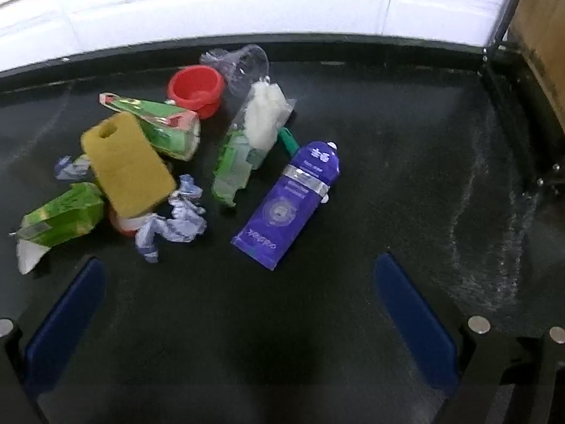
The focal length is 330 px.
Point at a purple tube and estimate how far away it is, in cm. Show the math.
Location: (290, 198)
Endpoints: (273, 186), (312, 215)
Size in the image = sqrt((312 - 273)^2 + (215 - 186)^2) = 49 px
Actual size: about 4.9 cm
Depth = focal length * actual size / size in the image = 330 * 4.9 / 49 = 33.0 cm
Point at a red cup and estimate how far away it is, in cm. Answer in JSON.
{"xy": [196, 90], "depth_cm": 39.7}
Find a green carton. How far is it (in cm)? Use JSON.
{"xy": [62, 216], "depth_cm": 30.9}
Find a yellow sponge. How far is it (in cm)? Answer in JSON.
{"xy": [128, 164], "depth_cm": 31.6}
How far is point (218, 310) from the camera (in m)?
0.29
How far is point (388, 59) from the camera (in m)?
0.42
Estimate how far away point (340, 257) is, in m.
0.30
